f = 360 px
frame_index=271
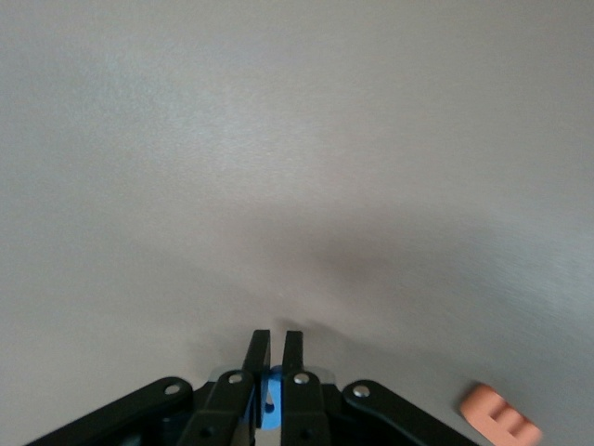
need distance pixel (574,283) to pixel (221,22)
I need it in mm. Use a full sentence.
Taking depth into account, pixel (574,283) and pixel (221,22) are 212 mm apart.
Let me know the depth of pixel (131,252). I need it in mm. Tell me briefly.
Measured from the camera, pixel (131,252) is 185 mm away.
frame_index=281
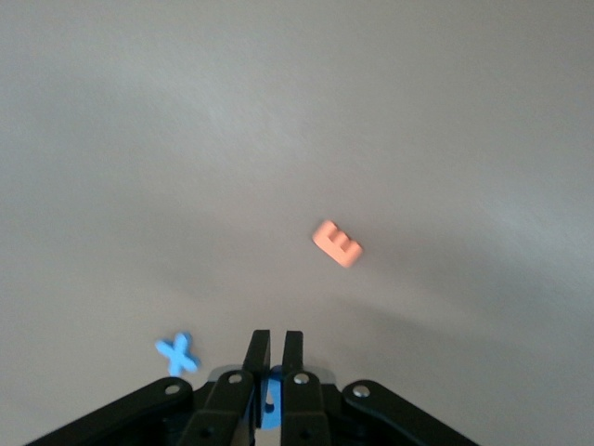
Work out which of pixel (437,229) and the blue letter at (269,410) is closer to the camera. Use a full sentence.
In this photo, of pixel (437,229) and the blue letter at (269,410), the one closer to the camera is the blue letter at (269,410).
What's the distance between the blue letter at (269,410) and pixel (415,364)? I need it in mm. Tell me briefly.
The blue letter at (269,410) and pixel (415,364) are 175 mm apart.
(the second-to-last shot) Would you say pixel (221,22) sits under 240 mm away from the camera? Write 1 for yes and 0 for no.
1
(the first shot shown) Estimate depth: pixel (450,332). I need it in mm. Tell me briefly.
The photo places pixel (450,332) at a depth of 178 mm.
